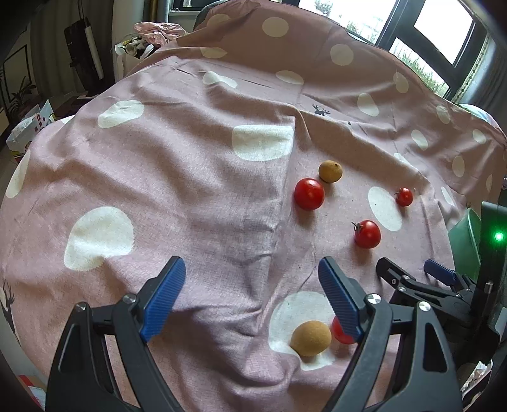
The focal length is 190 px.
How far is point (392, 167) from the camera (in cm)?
24.0
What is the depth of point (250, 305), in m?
0.10
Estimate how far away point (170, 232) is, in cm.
13.9
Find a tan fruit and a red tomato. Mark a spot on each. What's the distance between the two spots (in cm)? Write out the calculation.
Tan fruit: pixel (310, 339), depth ≈ 10.0 cm
Red tomato: pixel (309, 192), depth ≈ 16.8 cm
Gap in the image plane ≈ 9.9 cm
Depth gap = 16.8 - 10.0 = 6.8 cm
Straight-line distance = sqrt(gap in the image plane^2 + depth gap^2) = sqrt(9.9^2 + 6.8^2) = 12.0 cm
